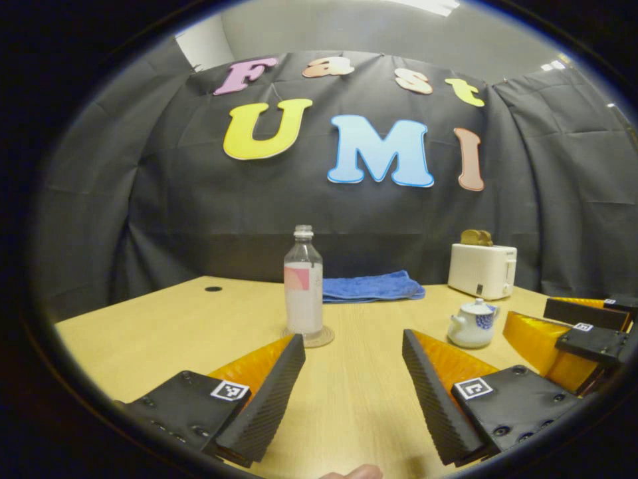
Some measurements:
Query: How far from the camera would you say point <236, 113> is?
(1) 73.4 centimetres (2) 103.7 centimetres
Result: 1
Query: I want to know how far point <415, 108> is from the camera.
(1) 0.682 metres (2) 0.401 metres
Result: 1
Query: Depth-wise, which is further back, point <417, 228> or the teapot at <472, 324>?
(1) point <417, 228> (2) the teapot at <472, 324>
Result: 1
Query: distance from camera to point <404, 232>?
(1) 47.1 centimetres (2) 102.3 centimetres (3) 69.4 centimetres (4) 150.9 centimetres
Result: 3
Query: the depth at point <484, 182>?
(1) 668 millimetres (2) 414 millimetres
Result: 1
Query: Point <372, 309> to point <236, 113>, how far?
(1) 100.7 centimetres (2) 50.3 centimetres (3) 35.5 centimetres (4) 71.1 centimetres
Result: 1
